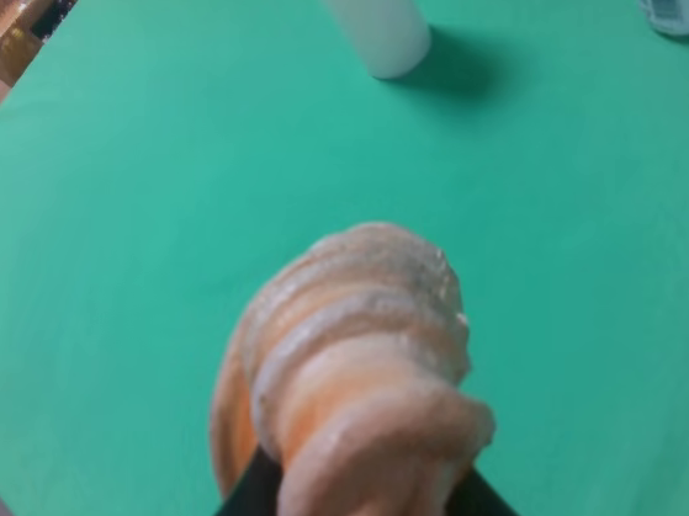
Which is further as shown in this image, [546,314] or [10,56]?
[10,56]

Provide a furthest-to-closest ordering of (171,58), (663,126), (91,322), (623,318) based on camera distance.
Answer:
(171,58) → (91,322) → (663,126) → (623,318)

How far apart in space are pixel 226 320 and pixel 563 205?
21.8cm

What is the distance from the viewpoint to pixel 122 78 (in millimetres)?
706

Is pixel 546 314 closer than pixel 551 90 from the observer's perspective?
Yes

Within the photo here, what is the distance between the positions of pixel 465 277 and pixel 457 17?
0.212 meters

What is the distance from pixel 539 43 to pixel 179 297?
28.8 cm

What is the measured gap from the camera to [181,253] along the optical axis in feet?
1.747

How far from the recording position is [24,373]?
0.549m

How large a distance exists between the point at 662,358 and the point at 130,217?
0.406 metres

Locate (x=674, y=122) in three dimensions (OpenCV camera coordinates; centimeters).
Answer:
(17.3, -7.1, 39.9)

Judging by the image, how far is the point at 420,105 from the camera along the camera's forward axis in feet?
1.621

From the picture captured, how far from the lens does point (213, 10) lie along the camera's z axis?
27.14 inches

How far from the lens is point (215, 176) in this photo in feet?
1.837

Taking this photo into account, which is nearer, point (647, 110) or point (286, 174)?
point (647, 110)

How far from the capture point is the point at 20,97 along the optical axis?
791 mm

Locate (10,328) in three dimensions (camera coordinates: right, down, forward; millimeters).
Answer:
(-265, 56, 588)

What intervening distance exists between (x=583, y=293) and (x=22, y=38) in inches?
67.92

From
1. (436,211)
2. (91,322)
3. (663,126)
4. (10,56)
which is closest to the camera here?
(663,126)

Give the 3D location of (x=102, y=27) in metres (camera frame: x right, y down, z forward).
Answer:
(-0.255, -0.243, 0.783)

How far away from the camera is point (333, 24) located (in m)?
0.588

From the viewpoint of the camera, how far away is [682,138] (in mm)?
391

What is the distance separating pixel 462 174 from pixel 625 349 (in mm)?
148
